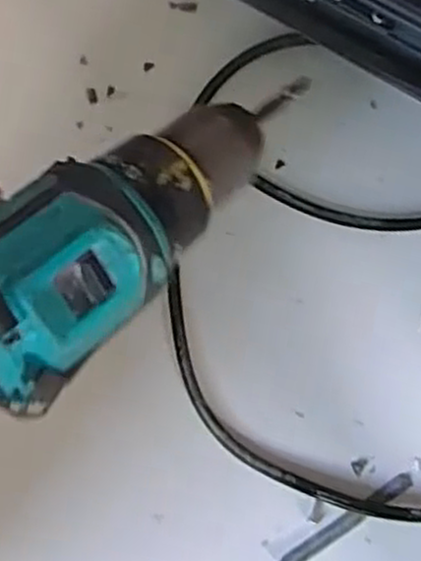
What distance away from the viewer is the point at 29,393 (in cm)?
24.4

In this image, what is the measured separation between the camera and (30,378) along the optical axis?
0.799ft

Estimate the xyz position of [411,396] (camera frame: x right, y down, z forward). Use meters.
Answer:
(0.125, 0.072, 0.482)

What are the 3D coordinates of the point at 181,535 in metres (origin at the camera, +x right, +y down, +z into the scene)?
(-0.018, 0.152, 0.461)

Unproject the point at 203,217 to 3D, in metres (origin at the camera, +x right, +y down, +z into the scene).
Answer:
(-0.003, -0.023, 0.276)

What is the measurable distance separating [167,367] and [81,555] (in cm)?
12.2

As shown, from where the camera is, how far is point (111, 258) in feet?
0.805

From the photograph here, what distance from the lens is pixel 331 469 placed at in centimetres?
47.0

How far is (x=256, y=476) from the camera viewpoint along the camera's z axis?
0.467m

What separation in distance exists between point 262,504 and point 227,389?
0.071m

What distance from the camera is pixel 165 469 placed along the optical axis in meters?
0.464

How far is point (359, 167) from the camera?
510 mm

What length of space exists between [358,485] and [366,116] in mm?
238

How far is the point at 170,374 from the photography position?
1.556 feet

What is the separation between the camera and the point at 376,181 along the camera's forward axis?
506 millimetres

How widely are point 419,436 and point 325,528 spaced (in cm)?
8.0
